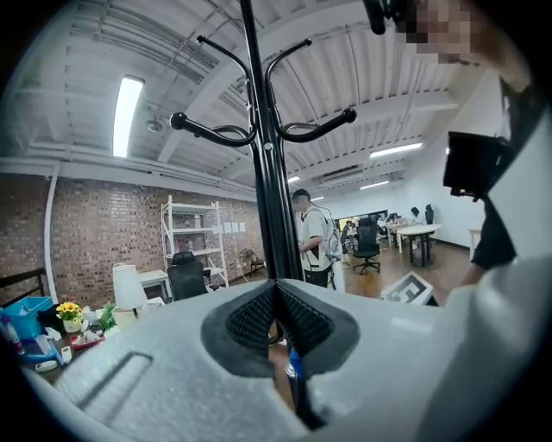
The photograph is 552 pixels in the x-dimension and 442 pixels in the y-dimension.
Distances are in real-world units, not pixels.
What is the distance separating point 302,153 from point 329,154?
32.46 inches

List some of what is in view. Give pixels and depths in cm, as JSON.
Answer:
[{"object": "pole", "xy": [263, 173], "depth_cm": 17.0}]

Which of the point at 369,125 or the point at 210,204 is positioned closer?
the point at 369,125

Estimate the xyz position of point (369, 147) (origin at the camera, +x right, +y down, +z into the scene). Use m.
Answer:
(2.579, -1.933, 2.886)

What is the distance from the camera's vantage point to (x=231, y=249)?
11.763 ft

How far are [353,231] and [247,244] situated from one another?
392.1cm

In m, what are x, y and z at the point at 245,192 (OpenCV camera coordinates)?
(-1.022, -0.827, 4.196)

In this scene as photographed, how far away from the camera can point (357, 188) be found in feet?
14.897

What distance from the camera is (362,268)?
2.766 metres

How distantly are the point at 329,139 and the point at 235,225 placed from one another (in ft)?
11.275

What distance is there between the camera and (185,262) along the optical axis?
5.641 ft

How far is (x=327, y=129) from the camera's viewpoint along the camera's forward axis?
155 millimetres

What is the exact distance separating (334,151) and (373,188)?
2.586 meters

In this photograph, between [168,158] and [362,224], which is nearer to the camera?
[168,158]

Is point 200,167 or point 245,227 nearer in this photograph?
point 200,167

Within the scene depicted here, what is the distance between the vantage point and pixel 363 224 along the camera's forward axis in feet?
9.831

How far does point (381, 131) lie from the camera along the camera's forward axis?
2205 millimetres

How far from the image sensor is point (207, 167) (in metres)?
3.007
